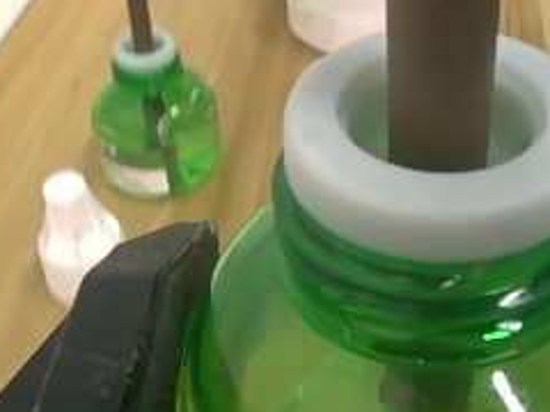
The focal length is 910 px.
> If we cropped this photo down to only its left half, would the green liquid bottle at (159, 136) still be in it?
Yes.
> If you rotated this photo by 180 degrees, would the green liquid bottle at (159, 136) be the lower of the two, compared with the small white cap at (81, 230)?
Yes.
